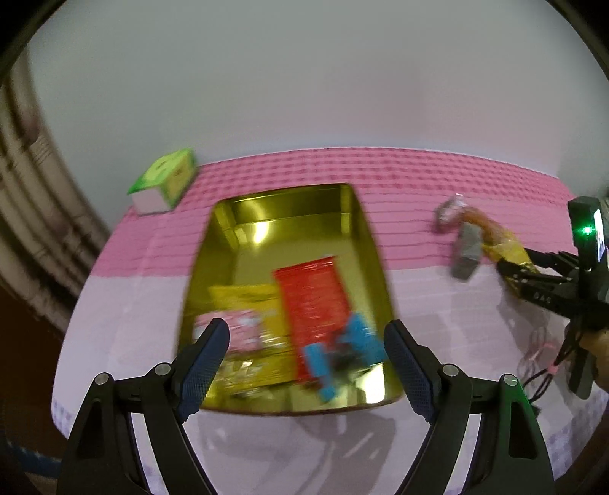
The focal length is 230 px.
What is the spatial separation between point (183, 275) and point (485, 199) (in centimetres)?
47.9

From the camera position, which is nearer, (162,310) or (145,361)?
(145,361)

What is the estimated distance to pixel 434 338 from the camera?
0.188 meters

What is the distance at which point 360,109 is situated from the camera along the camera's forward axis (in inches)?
14.43

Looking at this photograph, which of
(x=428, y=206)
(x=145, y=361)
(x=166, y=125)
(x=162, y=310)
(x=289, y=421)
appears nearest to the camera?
(x=289, y=421)

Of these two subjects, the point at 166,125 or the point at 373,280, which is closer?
the point at 373,280

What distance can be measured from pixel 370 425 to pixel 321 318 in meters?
0.103

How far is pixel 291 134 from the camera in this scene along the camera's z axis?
414 mm

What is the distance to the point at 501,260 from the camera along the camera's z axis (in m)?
0.210

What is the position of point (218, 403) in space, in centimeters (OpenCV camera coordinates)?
(-7.7, 13.0, 17.0)

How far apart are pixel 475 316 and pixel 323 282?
16.8 cm

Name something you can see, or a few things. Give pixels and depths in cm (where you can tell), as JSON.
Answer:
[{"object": "green tissue box", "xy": [168, 179], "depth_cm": 34.1}, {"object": "gold-lined maroon toffee tin", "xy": [371, 263]}]

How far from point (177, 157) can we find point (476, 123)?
24.47 inches

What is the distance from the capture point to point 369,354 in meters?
0.147

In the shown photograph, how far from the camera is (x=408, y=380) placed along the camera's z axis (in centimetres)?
7.6

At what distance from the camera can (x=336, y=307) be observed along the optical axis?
0.626ft

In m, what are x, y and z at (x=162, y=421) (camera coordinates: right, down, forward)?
(-0.040, 0.046, 0.044)

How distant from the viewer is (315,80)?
32.8 cm
